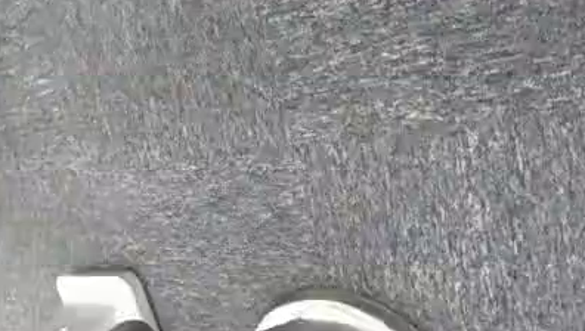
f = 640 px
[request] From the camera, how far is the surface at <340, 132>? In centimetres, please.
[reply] Its depth is about 73.2 cm.
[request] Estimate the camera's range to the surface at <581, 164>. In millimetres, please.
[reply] 594 mm, roughly.
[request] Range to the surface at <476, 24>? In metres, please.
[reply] I'd estimate 0.611 m.
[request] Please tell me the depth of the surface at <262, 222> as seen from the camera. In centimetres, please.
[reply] Roughly 84.6 cm from the viewpoint.
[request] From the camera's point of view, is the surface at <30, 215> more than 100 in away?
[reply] no
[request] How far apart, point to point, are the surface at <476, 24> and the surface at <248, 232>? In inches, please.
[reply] roughly 15.8 in
